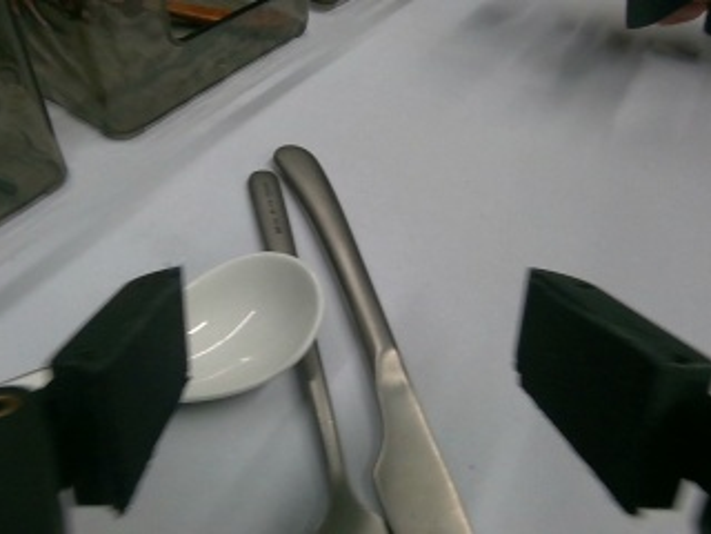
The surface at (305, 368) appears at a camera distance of 15cm.
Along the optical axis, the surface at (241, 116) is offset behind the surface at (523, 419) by 7cm.
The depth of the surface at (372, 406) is 15cm.
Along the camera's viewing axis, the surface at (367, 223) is 20cm out.
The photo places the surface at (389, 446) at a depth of 14cm.
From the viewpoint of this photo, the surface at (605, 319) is 8cm away.
